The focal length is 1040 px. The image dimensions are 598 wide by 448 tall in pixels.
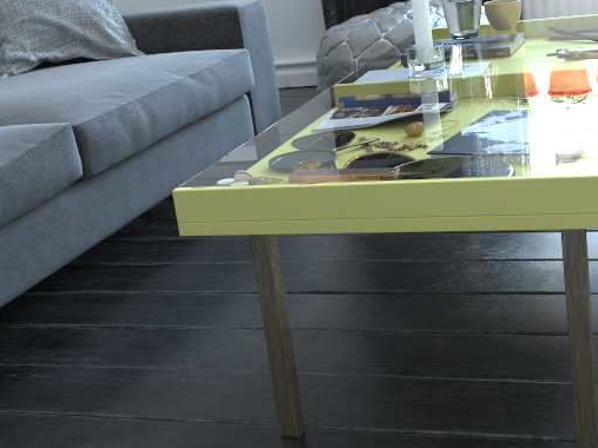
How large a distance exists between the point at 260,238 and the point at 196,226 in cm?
10

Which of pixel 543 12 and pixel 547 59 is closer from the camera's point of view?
pixel 543 12

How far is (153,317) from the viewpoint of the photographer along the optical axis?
2.07 metres

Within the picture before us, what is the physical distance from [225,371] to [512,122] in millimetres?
6784

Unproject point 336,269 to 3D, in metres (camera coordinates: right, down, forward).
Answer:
(0.08, 0.09, 2.18)

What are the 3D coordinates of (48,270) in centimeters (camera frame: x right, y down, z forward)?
(-51, 9, 214)

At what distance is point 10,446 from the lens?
1630 millimetres

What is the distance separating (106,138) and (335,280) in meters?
0.60

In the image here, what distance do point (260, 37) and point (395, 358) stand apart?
166 cm

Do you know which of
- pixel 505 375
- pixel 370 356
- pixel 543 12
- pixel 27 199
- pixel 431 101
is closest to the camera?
pixel 505 375

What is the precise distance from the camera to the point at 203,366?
182 cm

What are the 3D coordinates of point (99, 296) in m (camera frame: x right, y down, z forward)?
(-0.42, 0.15, 2.23)

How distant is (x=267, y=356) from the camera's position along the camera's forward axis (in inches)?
71.4

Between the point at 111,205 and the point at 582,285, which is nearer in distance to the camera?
the point at 582,285

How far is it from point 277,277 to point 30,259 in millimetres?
800

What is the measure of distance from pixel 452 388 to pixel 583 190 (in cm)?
51

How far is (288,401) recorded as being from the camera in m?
1.51

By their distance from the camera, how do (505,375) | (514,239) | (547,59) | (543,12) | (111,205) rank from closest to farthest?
(505,375), (514,239), (111,205), (543,12), (547,59)

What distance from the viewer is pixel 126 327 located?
6.70ft

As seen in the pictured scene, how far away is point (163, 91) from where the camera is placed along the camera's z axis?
2.55 m

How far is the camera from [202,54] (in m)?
2.90

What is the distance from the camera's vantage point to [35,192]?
6.72 feet

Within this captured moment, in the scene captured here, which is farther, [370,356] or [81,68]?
[81,68]
